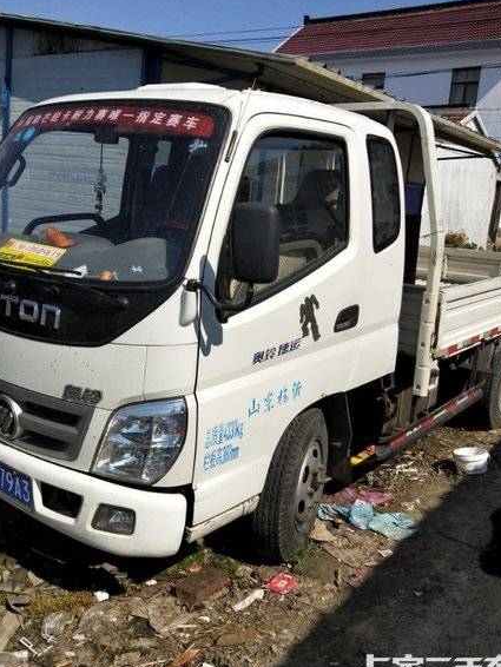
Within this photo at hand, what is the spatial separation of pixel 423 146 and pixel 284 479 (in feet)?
6.86

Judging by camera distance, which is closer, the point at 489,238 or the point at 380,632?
the point at 380,632

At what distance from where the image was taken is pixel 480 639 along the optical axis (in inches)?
123

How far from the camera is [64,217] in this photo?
128 inches

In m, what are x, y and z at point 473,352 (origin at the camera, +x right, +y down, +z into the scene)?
(1.83, 0.16, 5.36)

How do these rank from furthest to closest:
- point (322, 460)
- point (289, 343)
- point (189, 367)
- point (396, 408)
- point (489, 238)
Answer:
point (489, 238), point (396, 408), point (322, 460), point (289, 343), point (189, 367)

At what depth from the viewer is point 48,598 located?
3.12 metres

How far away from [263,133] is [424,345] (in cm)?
185

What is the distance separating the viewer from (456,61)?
2387 centimetres

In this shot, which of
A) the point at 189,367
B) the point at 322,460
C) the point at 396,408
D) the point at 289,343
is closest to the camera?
the point at 189,367

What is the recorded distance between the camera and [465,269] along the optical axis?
7.16m

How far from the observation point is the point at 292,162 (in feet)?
10.4

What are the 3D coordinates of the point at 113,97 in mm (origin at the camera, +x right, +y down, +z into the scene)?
(-678, -1171, 3168)

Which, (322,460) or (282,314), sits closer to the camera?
(282,314)

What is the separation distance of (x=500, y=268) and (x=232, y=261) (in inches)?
200

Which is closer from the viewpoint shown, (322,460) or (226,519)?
(226,519)

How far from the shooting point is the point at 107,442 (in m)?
2.64

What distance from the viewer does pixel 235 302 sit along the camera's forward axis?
277 centimetres

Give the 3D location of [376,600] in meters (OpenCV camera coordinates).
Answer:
(0.64, 1.36, 3.35)

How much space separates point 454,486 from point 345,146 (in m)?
2.68

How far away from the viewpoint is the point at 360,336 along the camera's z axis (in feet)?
12.0

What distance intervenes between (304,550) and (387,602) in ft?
1.81

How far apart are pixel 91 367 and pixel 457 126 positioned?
11.0ft
